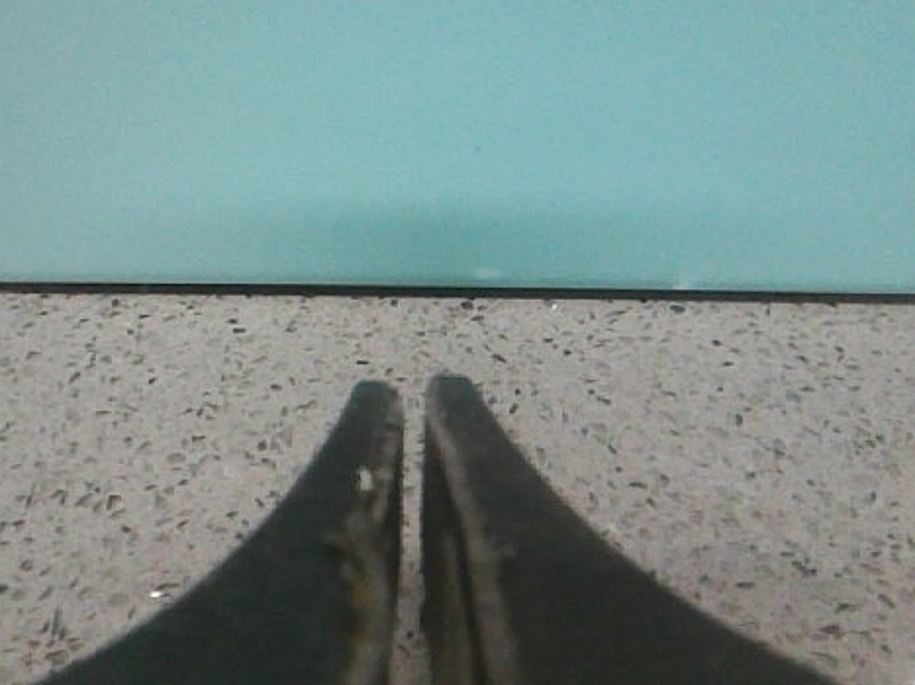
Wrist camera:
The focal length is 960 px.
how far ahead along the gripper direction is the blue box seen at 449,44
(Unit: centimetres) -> 7.1 centimetres
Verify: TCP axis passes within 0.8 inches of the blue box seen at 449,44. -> Nope
